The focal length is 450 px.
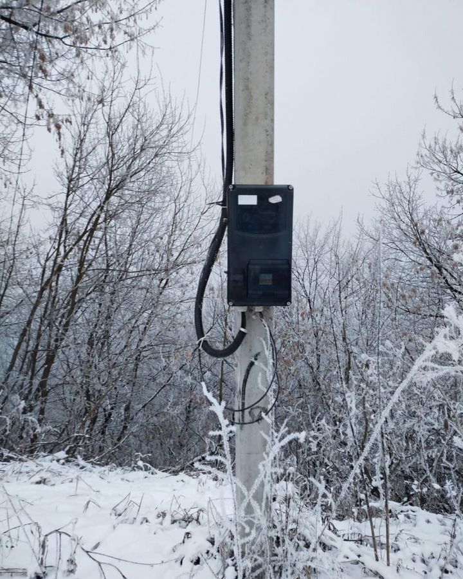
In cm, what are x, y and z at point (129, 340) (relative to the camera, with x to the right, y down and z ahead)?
(-177, 88, 777)

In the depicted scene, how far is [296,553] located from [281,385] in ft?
23.0

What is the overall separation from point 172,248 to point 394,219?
216 inches

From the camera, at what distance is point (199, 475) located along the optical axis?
426cm

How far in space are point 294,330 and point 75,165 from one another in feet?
16.0

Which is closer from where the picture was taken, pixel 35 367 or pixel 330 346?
pixel 35 367

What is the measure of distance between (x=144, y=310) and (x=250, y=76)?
6.30 metres

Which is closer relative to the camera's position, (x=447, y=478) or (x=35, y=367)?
(x=447, y=478)

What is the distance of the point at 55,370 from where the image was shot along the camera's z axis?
7602 mm

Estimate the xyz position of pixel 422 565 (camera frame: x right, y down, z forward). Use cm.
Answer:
(83, 119, 193)

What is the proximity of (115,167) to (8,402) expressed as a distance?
4.13 m

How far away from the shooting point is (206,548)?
1.92m

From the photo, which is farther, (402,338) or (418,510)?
(402,338)

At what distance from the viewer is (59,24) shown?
4949 millimetres

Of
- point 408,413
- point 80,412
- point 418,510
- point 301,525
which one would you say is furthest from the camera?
point 80,412

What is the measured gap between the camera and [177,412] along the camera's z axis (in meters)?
9.35

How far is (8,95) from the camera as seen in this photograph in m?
5.01

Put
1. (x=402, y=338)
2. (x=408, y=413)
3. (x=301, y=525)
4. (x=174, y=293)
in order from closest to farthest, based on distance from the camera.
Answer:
(x=301, y=525) → (x=408, y=413) → (x=402, y=338) → (x=174, y=293)

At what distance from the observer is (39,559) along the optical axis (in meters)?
1.81

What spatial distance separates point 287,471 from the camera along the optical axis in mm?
1808

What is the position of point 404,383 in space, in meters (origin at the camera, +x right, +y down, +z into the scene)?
(0.60, 0.32, 1.54)

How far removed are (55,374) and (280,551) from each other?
6.58 metres

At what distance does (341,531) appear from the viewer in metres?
2.26
